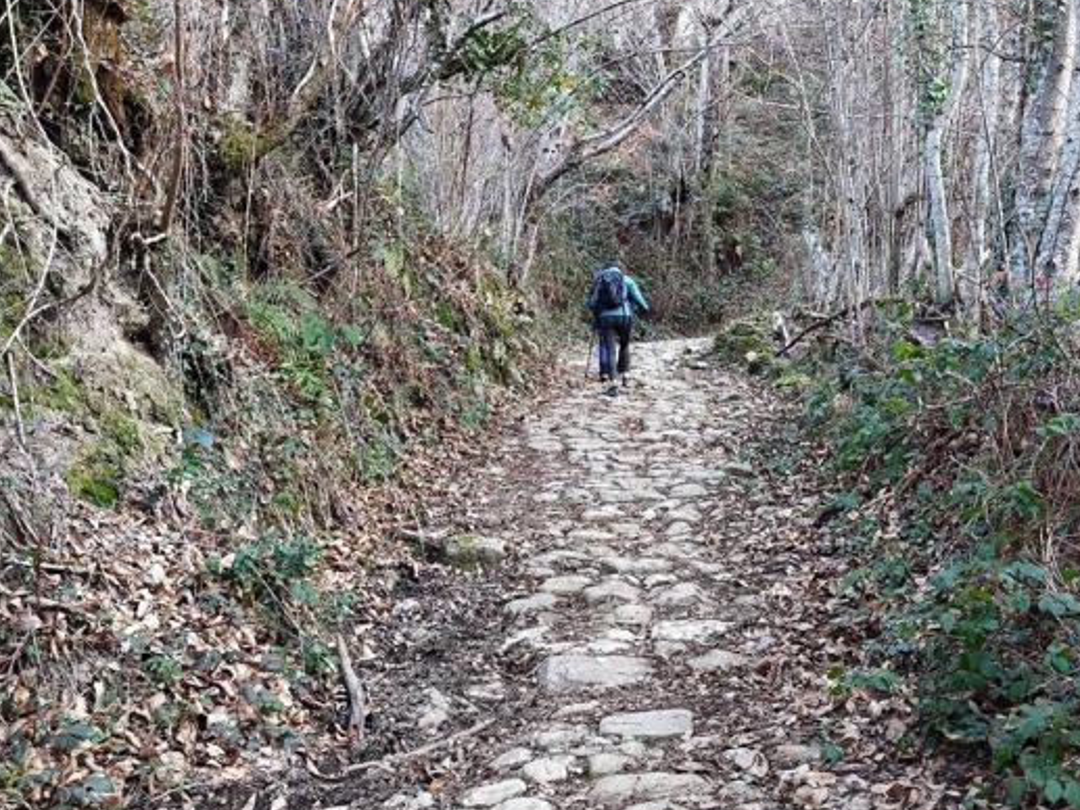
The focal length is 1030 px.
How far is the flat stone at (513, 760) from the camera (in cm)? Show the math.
Edges: (490, 765), (532, 752)
True size ≈ 17.4 cm
Size in pixels = √((532 − 490)² + (765 − 752)²) = 44 px
Depth = focal length × true size / size in pixels = 1030 × 17.4 / 44 = 407.3 cm
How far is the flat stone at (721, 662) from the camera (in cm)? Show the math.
Edges: (688, 663), (744, 657)
True size ≈ 27.4 cm
Size in pixels = √((744 − 688)² + (663 − 657)²) = 56 px
Depth = focal length × true size / size in pixels = 1030 × 27.4 / 56 = 504.0 cm
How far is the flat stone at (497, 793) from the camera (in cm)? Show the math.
Edges: (460, 802), (526, 785)
True size ≈ 25.5 cm
Size in pixels = √((526 − 460)² + (802 − 785)²) = 68 px
Depth = focal length × true size / size in pixels = 1030 × 25.5 / 68 = 386.2 cm
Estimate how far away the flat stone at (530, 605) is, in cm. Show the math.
Edges: (503, 609), (557, 597)
True size ≈ 31.4 cm
Size in pixels = √((557 − 503)² + (609 − 597)²) = 55 px
Depth = focal length × true size / size in pixels = 1030 × 31.4 / 55 = 588.0 cm
